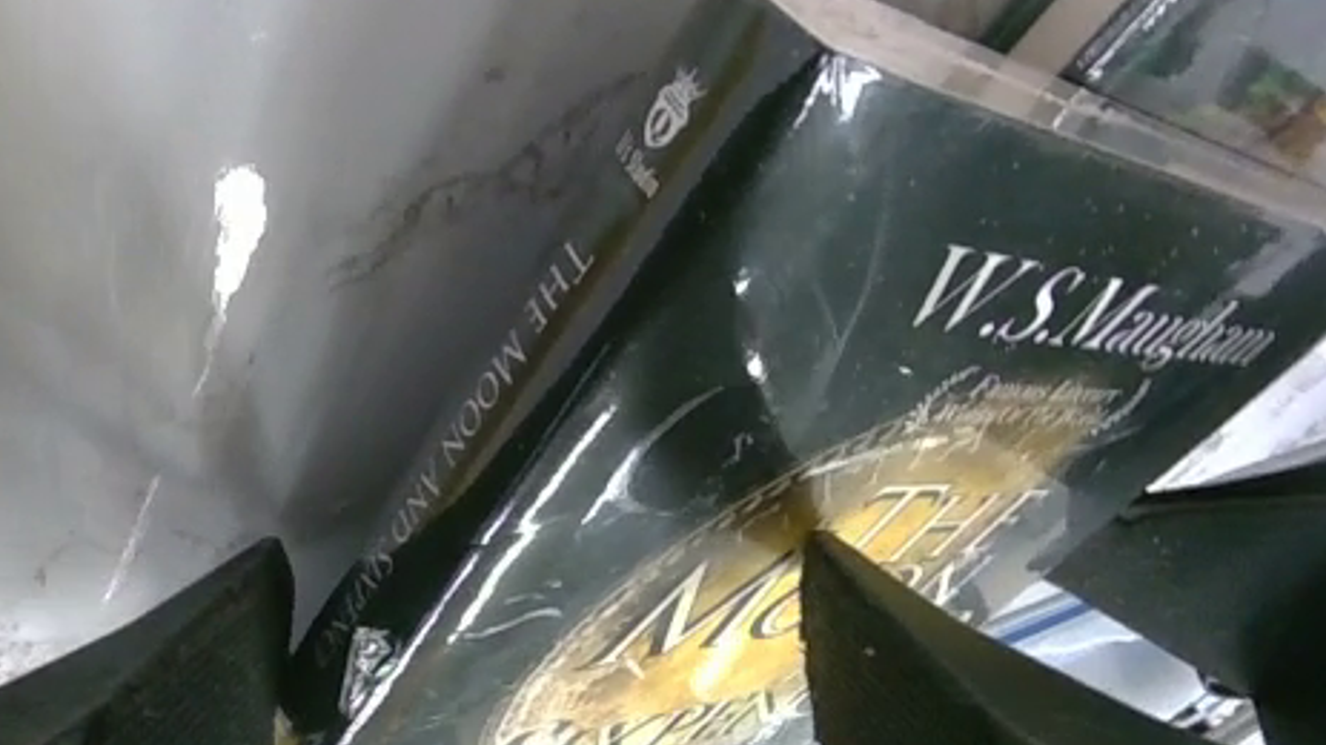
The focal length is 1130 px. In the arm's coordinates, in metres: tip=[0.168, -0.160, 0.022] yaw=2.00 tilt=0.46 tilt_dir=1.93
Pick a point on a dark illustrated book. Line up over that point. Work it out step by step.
Dark illustrated book: pixel (926, 302)
Spot straight below the gripper: (539, 559)
Offset right in the picture ≈ 0.035 m
Offset up in the picture ≈ 0.049 m
Picture right, in the arm's axes = (cos(yaw), sin(yaw)) = (cos(2.00), sin(2.00)) = (-0.416, 0.909)
Picture up, in the arm's axes = (-sin(yaw), cos(yaw)) = (-0.909, -0.416)
Move = offset right × picture right + offset up × picture up = 0.035 × (-0.416, 0.909) + 0.049 × (-0.909, -0.416) = (-0.059, 0.011) m
Target = tip + move = (0.168, -0.160) + (-0.059, 0.011) = (0.109, -0.149) m
Distance to move = √((-0.059)² + 0.011²) = 0.060 m
Lined up before the move (within 0.02 m)? 0.060 ≥ 0.02, so no
